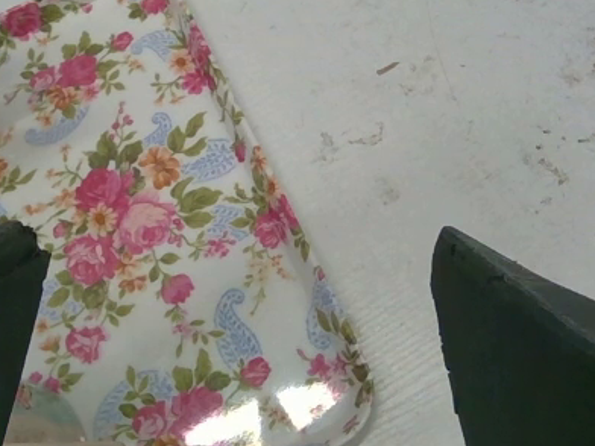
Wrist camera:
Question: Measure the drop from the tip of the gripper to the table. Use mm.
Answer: 159 mm

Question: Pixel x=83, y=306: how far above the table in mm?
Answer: 0 mm

